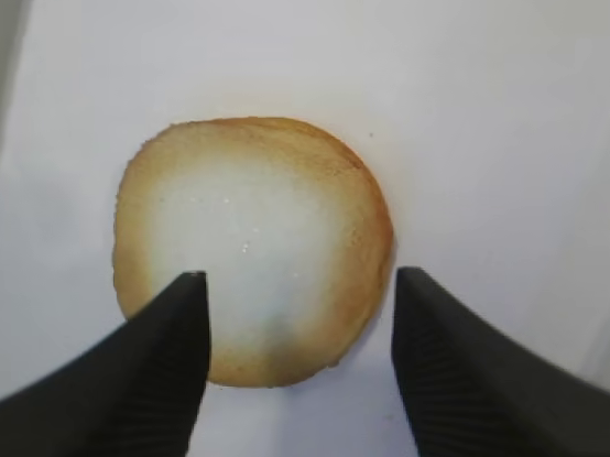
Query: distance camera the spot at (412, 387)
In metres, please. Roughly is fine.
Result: 0.11 m
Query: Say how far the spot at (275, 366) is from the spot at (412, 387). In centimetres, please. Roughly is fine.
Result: 9 cm
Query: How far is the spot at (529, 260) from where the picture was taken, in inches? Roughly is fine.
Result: 7 in
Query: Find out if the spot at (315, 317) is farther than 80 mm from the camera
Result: yes
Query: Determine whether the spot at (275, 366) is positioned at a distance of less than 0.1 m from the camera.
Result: no
